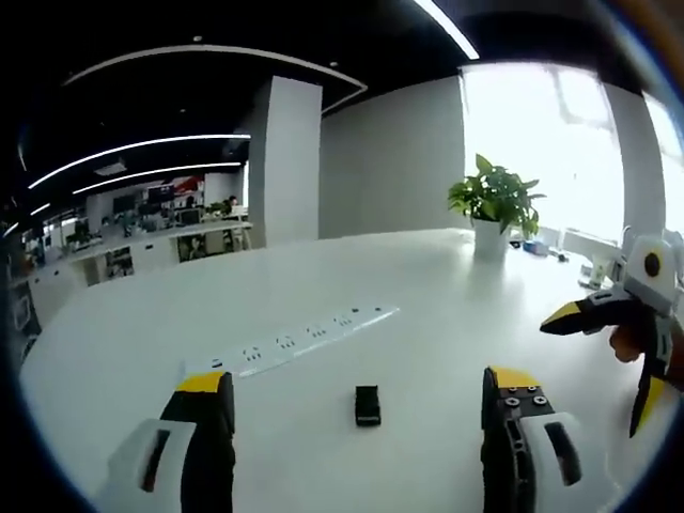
### what is distance of the white desk near (428, 310) to the camera
337 mm

### How far back from the lens is point (482, 342)?
245 mm

### Depth reading at point (413, 156)?
2319 mm

